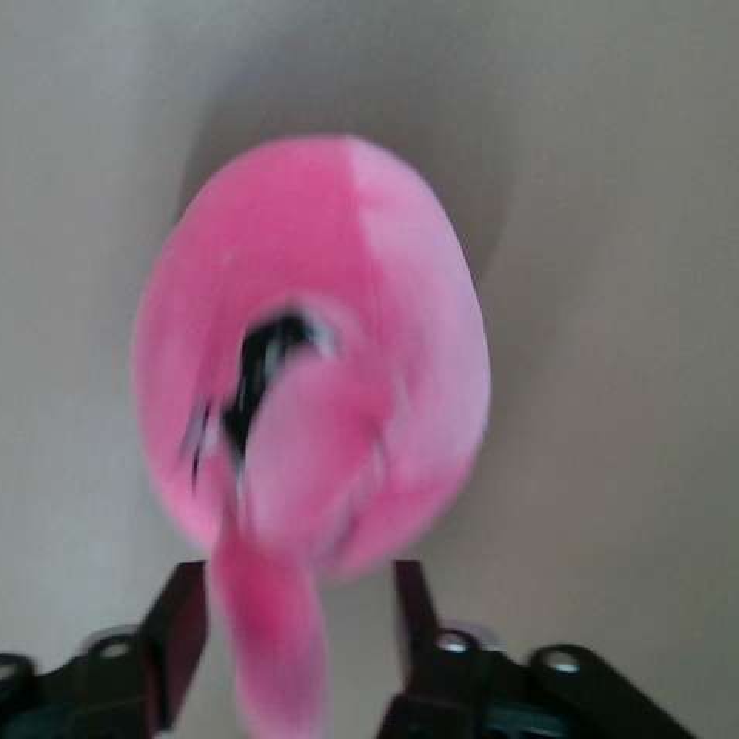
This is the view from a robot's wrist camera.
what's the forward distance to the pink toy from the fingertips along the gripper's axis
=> 25 mm
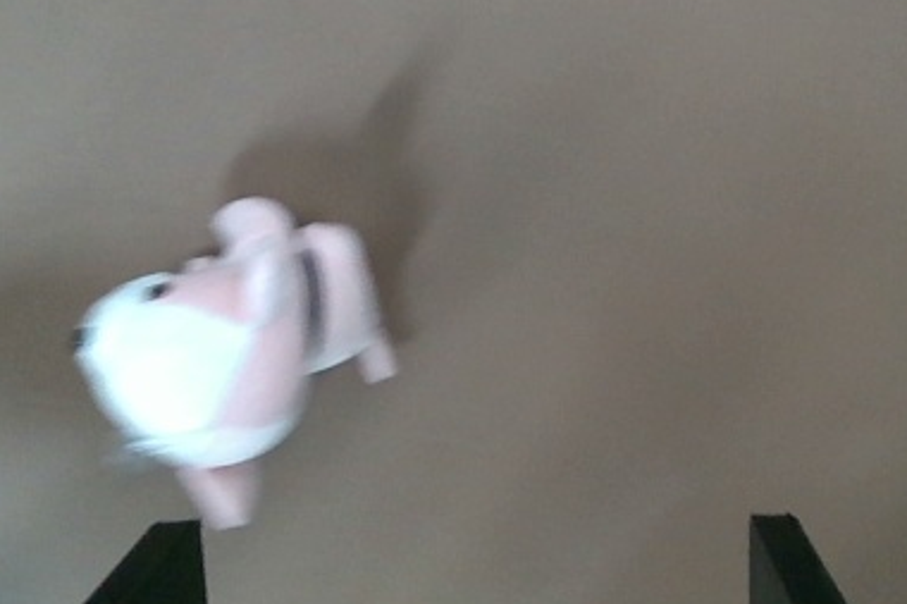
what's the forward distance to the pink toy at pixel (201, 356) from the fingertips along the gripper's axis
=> 284 mm
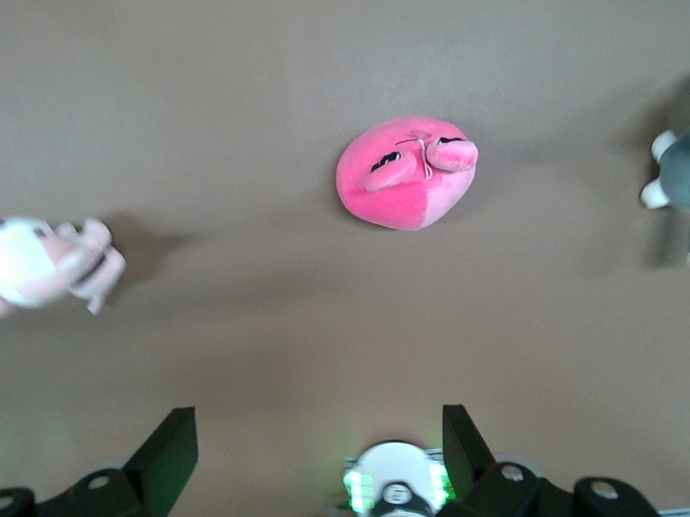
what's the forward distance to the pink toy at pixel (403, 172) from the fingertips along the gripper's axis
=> 311 mm
